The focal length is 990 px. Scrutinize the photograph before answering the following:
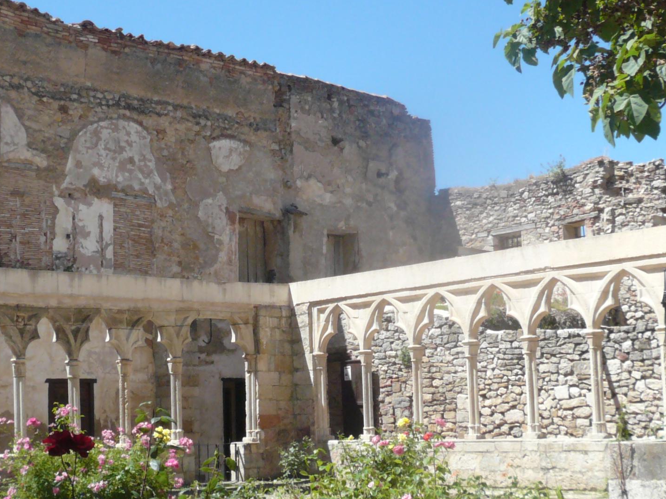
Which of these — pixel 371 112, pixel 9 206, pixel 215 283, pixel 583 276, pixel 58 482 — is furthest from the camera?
pixel 371 112

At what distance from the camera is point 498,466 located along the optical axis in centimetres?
1046

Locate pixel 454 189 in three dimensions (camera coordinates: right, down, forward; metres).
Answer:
(2.56, -1.26, 21.17)

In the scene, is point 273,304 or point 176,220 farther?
point 176,220

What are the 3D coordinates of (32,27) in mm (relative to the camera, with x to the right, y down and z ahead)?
(-4919, -3619, 16167)

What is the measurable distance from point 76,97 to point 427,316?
7951mm

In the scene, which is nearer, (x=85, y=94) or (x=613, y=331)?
(x=613, y=331)

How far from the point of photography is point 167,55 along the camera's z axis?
695 inches

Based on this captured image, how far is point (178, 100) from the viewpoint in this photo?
58.0 feet

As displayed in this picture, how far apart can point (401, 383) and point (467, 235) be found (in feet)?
17.1

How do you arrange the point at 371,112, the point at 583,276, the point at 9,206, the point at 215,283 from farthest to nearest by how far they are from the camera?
the point at 371,112 → the point at 9,206 → the point at 215,283 → the point at 583,276

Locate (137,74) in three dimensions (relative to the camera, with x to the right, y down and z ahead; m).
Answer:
(-3.41, -3.05, 17.30)

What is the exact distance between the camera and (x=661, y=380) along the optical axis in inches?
525

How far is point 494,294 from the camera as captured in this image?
36.4 ft

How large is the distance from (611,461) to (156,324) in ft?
22.1

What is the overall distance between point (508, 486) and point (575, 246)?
2687mm

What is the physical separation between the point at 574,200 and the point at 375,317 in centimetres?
814

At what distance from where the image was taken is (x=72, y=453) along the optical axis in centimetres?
532

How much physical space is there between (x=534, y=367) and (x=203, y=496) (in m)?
7.49

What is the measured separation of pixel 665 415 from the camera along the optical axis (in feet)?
42.8

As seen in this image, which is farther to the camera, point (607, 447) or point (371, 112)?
point (371, 112)

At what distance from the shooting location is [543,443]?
10.2 meters

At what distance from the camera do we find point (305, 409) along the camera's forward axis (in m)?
12.7
